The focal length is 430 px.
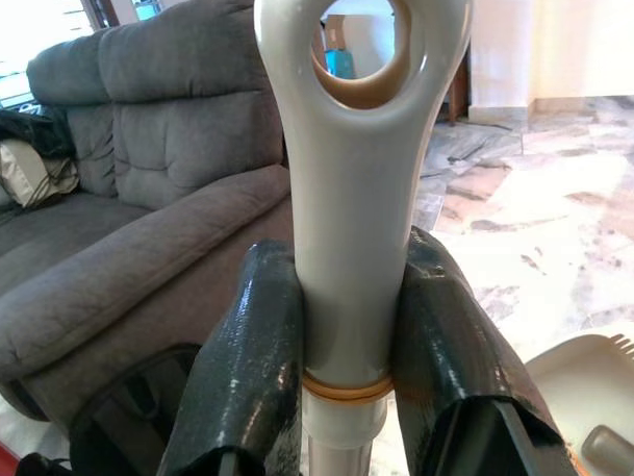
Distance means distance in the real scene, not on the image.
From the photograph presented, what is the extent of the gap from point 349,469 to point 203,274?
77.5cm

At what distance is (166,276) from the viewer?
803mm

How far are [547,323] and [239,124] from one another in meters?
0.925

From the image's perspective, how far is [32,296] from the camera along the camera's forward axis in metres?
0.742

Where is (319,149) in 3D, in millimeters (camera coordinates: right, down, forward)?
(0, -13, 63)

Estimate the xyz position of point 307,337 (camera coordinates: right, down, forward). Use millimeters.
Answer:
(-2, 20, 84)

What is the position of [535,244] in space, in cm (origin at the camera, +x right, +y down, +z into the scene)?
(72.9, 2.1, 141.9)

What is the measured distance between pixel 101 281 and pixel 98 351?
12.3 centimetres

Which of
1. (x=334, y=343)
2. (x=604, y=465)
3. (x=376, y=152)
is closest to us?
(x=376, y=152)

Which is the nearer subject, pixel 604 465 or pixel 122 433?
pixel 604 465

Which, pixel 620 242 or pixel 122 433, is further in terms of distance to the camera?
pixel 620 242

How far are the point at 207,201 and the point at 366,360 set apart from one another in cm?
84.8

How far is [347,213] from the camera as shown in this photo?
67 millimetres

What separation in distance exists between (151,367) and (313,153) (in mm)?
835

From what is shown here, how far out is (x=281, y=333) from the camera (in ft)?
0.213

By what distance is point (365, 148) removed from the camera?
0.199 ft

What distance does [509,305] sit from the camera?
3.935 ft

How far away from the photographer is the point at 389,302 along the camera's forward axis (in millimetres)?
77

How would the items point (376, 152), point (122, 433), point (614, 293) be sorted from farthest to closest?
point (614, 293) → point (122, 433) → point (376, 152)

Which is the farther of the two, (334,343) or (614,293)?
(614,293)

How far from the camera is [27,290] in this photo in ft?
2.508

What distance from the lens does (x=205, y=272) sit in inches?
33.64
